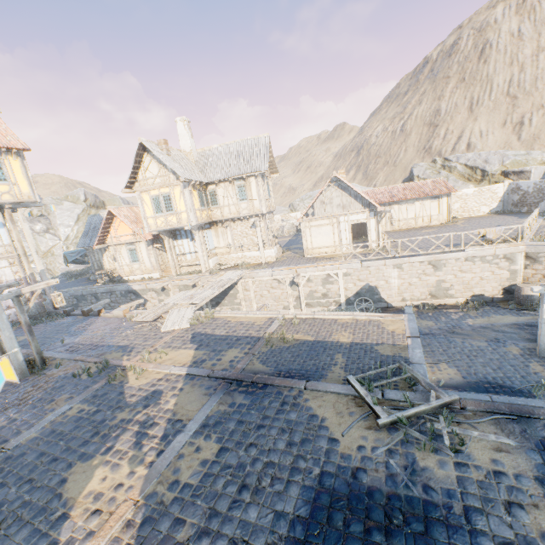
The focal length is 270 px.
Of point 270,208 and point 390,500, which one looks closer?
point 390,500

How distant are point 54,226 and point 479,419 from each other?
5650 centimetres

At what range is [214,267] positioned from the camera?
74.3 ft

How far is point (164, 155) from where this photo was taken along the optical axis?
1886 centimetres

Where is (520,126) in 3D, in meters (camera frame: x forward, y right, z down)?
(45.94, 41.85, -24.62)

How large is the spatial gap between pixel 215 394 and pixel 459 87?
268 ft

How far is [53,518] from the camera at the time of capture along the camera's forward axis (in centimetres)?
452

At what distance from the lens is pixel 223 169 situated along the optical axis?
21.5 m

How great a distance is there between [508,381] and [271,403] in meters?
9.76

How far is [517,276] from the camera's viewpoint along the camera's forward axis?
16.2m

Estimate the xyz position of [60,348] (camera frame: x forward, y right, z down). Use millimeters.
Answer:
(11555, -9009, 3232)

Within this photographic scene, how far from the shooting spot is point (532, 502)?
3.70 meters

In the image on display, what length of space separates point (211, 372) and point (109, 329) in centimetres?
771

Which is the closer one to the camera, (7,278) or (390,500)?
(390,500)

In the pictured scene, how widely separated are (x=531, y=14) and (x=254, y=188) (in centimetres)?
8276

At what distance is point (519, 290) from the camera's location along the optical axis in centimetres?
1555

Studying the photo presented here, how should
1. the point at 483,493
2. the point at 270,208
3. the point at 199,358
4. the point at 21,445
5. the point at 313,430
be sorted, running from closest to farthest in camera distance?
1. the point at 483,493
2. the point at 313,430
3. the point at 21,445
4. the point at 199,358
5. the point at 270,208

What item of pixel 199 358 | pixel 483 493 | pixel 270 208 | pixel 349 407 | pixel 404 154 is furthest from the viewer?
pixel 404 154

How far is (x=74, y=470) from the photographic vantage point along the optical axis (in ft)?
17.7

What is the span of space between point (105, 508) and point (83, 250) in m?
29.4

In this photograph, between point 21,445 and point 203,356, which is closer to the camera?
point 21,445

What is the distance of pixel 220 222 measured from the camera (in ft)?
74.7

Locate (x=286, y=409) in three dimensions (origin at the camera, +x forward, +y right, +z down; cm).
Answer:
(610, 31, 306)
